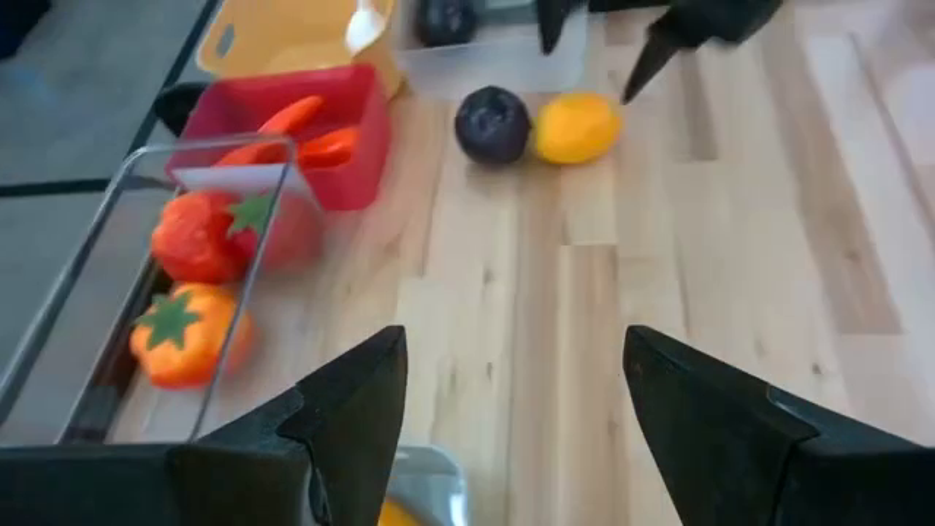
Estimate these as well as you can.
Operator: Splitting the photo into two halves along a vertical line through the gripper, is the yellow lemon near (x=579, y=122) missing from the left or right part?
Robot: Left
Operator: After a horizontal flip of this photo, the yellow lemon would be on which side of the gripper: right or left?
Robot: Left
